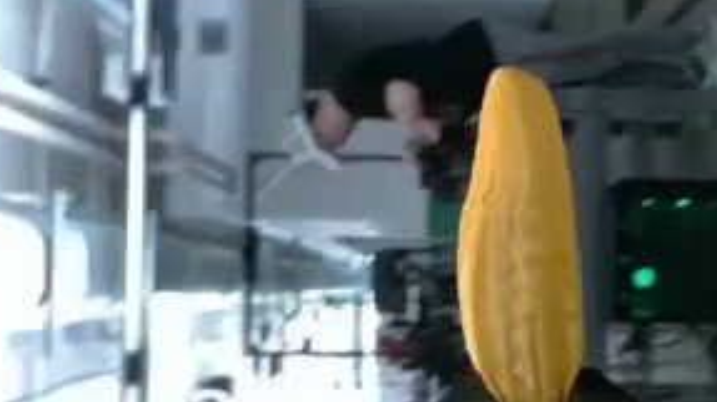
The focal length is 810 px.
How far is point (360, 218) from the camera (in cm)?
406.1
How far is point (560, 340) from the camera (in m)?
0.101
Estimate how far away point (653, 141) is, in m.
3.364
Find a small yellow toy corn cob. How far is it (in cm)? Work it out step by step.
Position in the image: (515, 298)
Opposite edges: (461, 321), (581, 315)
Span in pixels = √((581 - 461)² + (321 - 315)²) = 120 px
Real span ≈ 1.5 cm
Depth = focal length · real span / span in pixels = 810 · 1.5 / 120 = 10.1 cm
